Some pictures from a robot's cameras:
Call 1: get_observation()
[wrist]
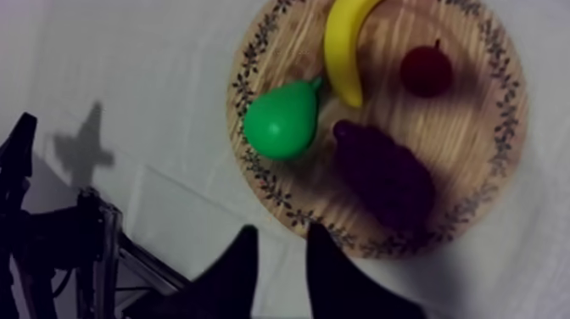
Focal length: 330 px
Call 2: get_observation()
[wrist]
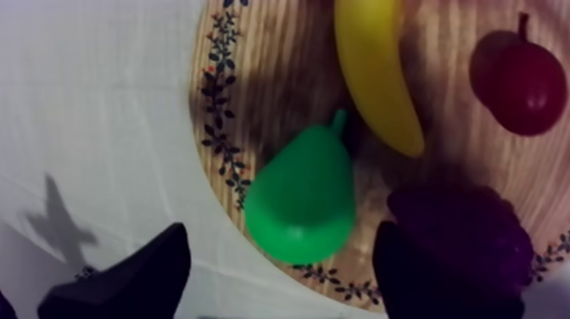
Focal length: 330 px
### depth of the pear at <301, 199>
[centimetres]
Around 17.3 cm.

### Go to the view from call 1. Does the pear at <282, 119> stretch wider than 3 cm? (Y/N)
Y.

